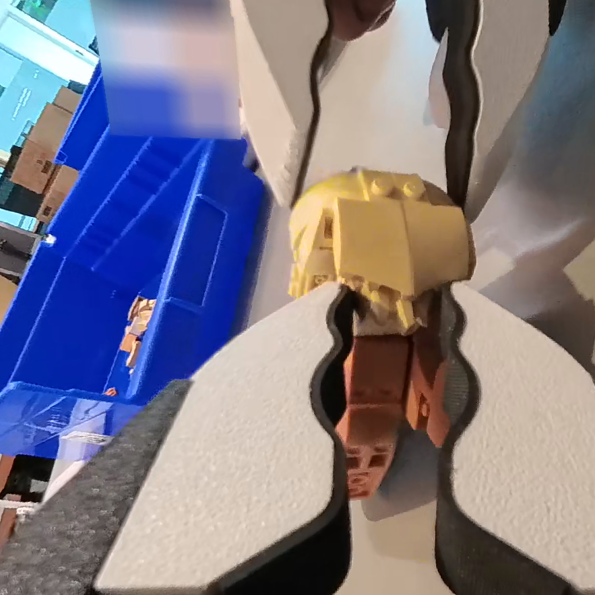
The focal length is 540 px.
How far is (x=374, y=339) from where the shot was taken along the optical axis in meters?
0.13

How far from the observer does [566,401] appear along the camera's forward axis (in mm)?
81

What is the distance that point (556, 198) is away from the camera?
0.17 metres

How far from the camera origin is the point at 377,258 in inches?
4.84

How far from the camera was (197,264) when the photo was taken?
0.36 m

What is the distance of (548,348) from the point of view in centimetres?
9.4

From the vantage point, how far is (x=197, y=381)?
0.319 ft

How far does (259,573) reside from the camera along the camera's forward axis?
0.210 feet

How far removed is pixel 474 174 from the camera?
0.15 metres
